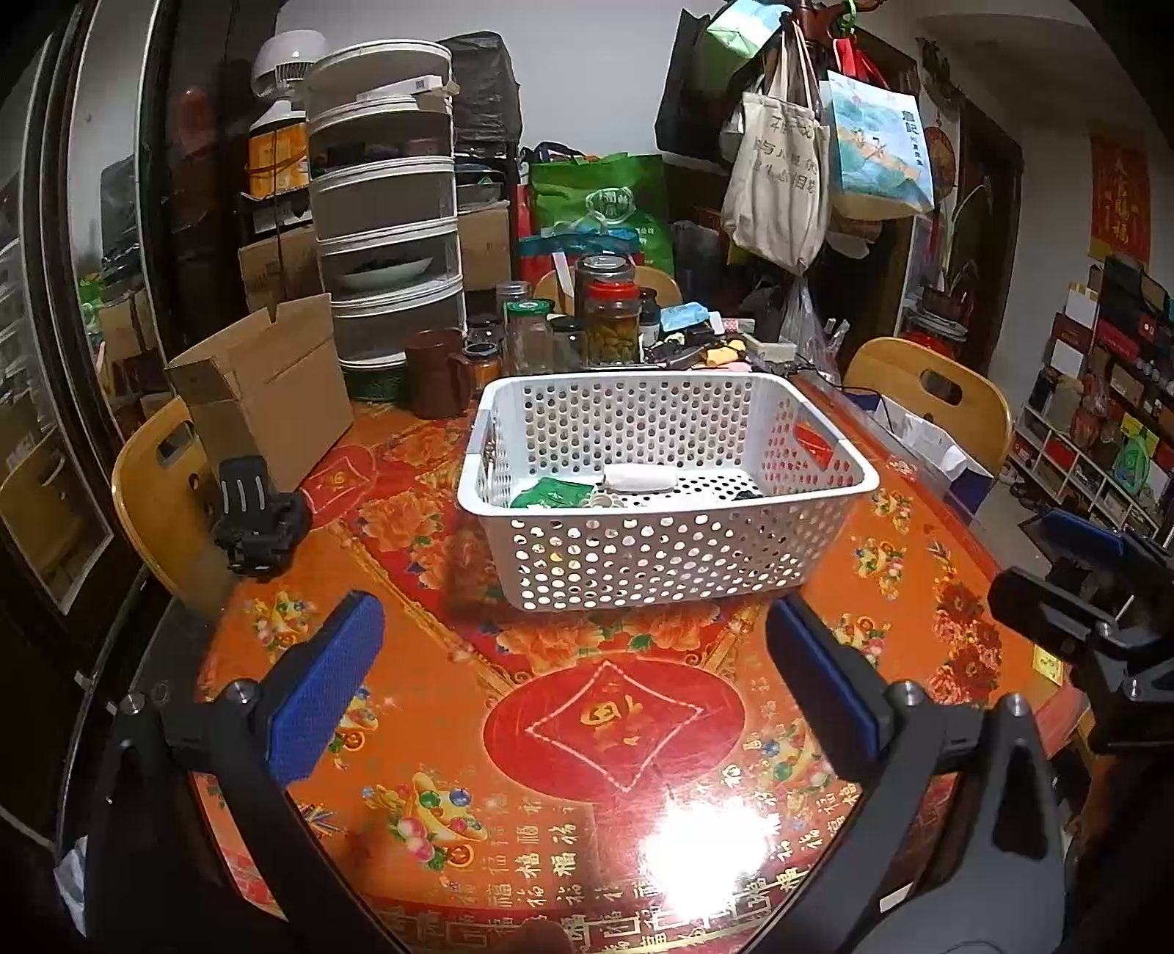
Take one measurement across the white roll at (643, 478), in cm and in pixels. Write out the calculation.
Real size ~ 7.9 cm
Endpoints: (602, 478), (677, 478)
Apparent size = 677 - 602 = 75 px
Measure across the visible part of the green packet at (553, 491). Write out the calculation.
Real size ~ 7.4 cm
Endpoints: (520, 492), (593, 491)
Apparent size = sqrt((593 - 520)**2 + (492 - 491)**2) = 73 px
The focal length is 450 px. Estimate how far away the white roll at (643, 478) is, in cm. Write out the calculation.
Distance = focal length * real size / apparent size = 450 * 7.9 / 75 = 47.4 cm
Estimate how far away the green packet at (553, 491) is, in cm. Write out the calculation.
Distance = focal length * real size / apparent size = 450 * 7.4 / 73 = 45.6 cm
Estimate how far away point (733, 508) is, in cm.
27.3
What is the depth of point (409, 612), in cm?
35.2
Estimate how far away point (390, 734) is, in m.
0.258
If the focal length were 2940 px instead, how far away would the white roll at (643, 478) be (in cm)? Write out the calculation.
Distance = focal length * real size / apparent size = 2940 * 7.9 / 75 = 309.7 cm
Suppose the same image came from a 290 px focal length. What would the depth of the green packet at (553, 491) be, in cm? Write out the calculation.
Distance = focal length * real size / apparent size = 290 * 7.4 / 73 = 29.4 cm
